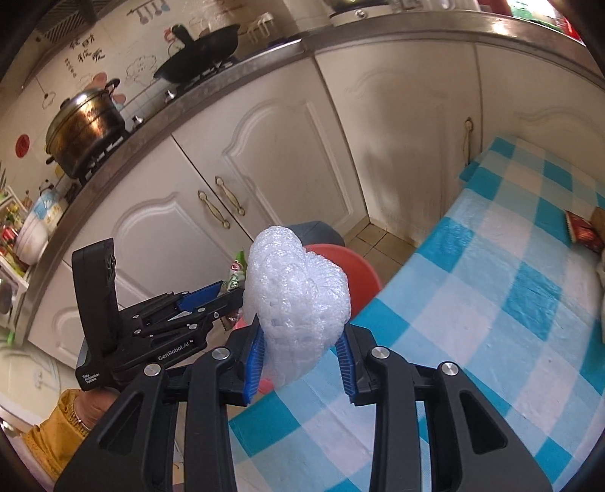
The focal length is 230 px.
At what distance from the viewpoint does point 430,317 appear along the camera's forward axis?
0.513 ft

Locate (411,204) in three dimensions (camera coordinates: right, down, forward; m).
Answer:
(0.324, -0.139, 0.637)

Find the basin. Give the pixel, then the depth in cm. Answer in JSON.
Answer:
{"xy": [359, 276], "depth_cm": 32.6}

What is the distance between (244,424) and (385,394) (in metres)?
0.159

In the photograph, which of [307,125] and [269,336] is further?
[307,125]

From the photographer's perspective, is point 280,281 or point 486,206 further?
point 486,206

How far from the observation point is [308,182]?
0.671 m

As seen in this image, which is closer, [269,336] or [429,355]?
[269,336]

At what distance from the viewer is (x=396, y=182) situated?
62.6 cm

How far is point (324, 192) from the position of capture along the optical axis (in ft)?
2.387

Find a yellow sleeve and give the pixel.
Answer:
(56, 435)

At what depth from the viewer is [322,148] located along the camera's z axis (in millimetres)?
640

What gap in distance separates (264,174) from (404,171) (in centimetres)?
37.5

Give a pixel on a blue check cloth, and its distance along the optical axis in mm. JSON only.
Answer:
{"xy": [492, 303], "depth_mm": 138}

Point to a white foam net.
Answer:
(298,299)

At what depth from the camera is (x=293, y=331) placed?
3.76 inches

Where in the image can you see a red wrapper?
[582,231]

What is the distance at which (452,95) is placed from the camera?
0.290 meters

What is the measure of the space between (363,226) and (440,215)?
39.9 centimetres

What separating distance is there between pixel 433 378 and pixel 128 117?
3.596 feet

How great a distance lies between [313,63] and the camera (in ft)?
1.560

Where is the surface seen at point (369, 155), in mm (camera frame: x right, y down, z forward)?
(195, -283, 632)
